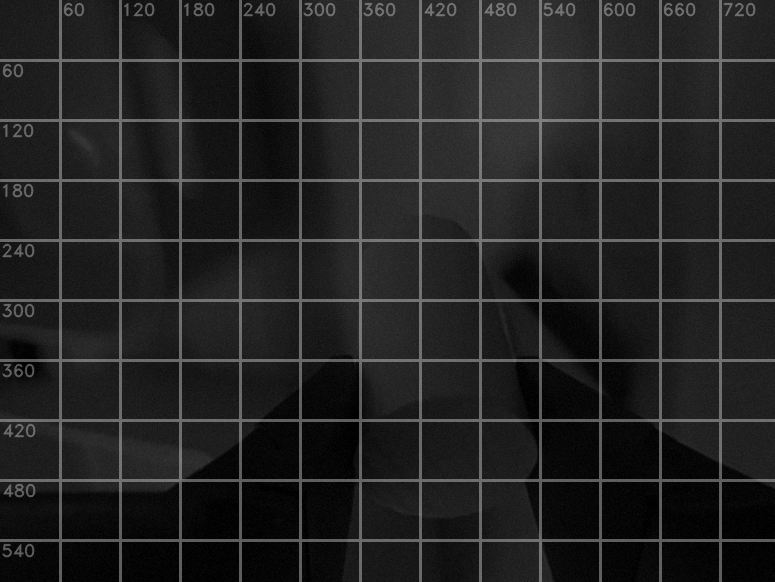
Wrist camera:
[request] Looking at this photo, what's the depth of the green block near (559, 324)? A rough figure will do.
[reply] 0.19m
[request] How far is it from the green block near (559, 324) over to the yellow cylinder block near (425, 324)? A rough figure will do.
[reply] 0.11m
